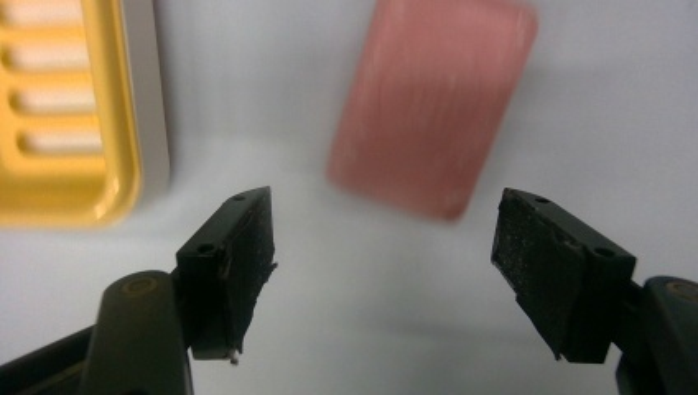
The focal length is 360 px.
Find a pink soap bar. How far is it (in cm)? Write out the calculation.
Pixel: (432, 102)
Opposite edges: (356, 71), (501, 118)
Span in the image = sqrt((501 - 356)^2 + (118 - 71)^2) = 152 px
True span ≈ 5.0 cm
Distance = focal length * true span / span in the image = 360 * 5.0 / 152 = 11.8 cm
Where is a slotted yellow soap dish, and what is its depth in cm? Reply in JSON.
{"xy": [66, 116], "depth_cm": 14.6}
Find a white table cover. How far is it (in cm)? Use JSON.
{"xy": [626, 107], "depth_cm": 13.8}
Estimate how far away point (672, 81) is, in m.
0.135
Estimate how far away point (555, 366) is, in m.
0.162
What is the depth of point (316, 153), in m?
0.151
